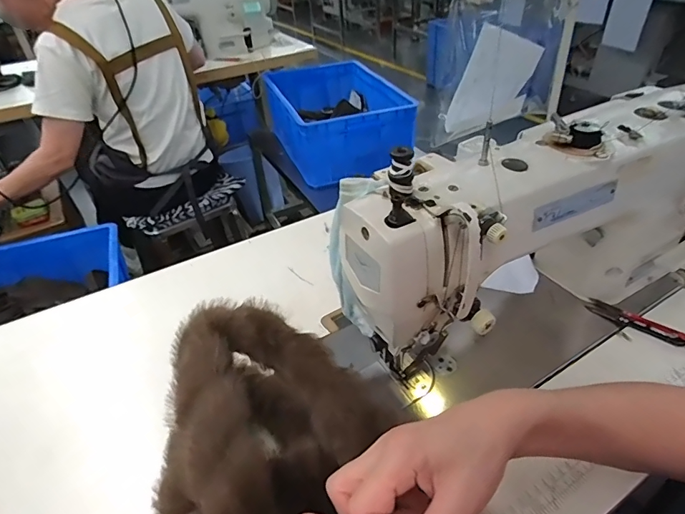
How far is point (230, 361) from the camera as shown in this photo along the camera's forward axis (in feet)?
1.100

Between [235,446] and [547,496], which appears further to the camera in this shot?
[547,496]

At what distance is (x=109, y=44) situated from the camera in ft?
3.246

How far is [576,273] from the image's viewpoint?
1.813 feet

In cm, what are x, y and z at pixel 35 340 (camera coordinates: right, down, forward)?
(-38.1, 10.4, 55.0)

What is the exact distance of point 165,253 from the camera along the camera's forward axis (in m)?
1.275

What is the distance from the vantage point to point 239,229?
1412 millimetres

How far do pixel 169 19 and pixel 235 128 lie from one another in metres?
0.896

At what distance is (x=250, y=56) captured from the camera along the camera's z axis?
1578 millimetres

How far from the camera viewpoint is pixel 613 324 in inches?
20.28

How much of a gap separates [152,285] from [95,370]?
0.130 m

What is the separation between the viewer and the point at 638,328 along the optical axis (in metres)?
0.499

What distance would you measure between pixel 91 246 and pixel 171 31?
0.575 metres

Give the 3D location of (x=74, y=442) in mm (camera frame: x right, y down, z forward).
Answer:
(-282, 195, 465)

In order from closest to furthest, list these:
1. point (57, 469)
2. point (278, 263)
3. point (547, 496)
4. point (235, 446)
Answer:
point (235, 446) → point (547, 496) → point (57, 469) → point (278, 263)

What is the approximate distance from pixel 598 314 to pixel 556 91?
51.9cm

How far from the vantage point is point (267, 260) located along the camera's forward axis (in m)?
0.628

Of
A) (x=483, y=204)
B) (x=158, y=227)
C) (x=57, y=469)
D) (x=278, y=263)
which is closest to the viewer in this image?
(x=483, y=204)

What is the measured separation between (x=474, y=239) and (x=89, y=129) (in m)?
1.169

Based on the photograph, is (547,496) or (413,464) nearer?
(413,464)

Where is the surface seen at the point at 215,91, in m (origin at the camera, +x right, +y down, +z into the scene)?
(-0.469, -0.612, 1.625)

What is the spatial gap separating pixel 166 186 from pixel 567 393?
1132mm

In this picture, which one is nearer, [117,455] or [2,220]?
[117,455]
